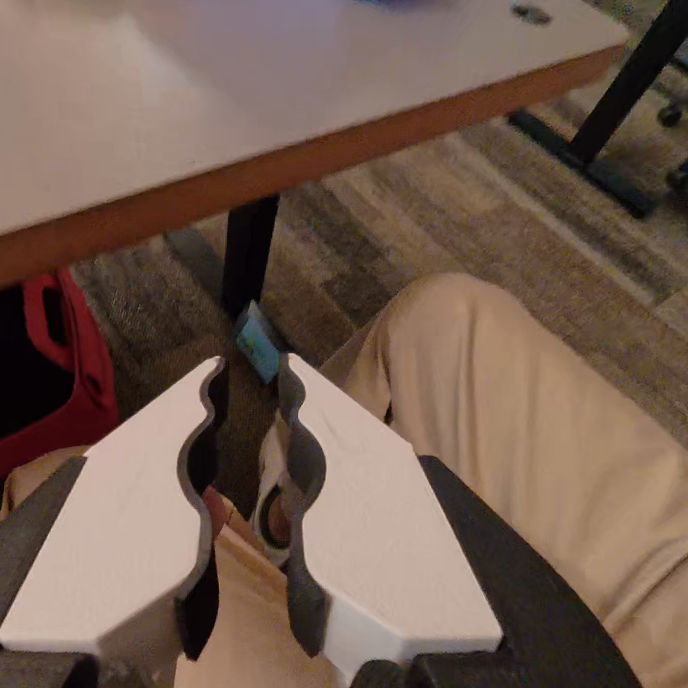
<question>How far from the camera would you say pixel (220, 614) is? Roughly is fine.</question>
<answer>22 cm</answer>
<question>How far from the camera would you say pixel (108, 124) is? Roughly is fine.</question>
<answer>27 cm</answer>
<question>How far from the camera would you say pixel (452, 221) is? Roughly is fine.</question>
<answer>152 cm</answer>
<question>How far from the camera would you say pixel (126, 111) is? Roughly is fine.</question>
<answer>29 cm</answer>
